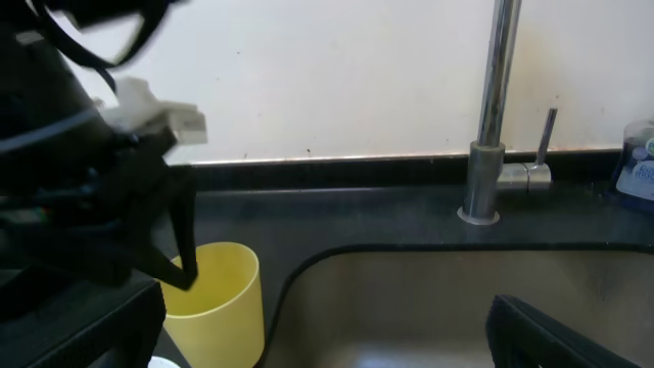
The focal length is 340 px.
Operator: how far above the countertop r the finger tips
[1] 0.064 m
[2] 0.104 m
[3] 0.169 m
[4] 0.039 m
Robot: 3
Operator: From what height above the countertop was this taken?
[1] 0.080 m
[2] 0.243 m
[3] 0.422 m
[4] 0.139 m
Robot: 2
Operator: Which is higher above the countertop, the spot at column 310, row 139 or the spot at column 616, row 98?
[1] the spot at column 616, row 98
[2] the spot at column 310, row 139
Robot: 1
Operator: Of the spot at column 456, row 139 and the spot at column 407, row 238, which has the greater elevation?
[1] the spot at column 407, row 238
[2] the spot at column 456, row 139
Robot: 2
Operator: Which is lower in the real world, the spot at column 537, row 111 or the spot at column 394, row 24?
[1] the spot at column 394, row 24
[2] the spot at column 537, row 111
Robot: 2
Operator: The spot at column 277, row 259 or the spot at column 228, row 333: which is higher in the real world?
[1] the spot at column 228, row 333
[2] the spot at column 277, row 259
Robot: 1
